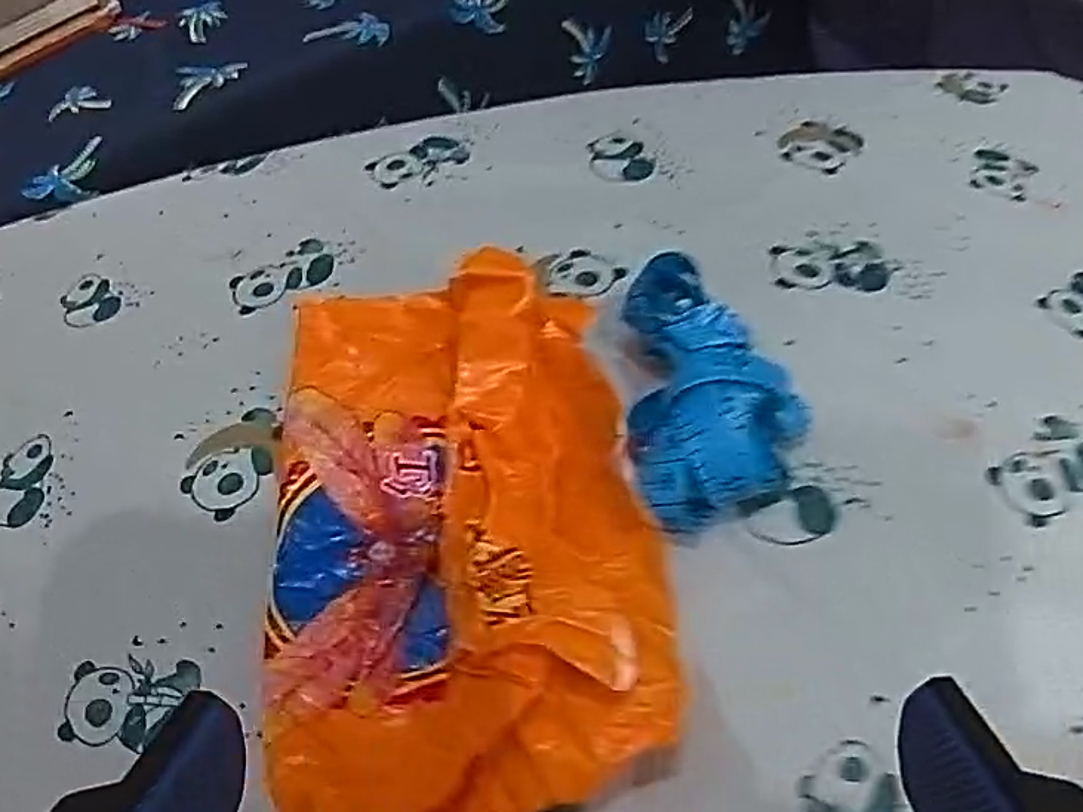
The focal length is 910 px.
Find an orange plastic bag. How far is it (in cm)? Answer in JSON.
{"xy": [467, 621], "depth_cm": 16.0}
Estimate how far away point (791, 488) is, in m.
0.207
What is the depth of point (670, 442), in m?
0.197
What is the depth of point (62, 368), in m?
0.258
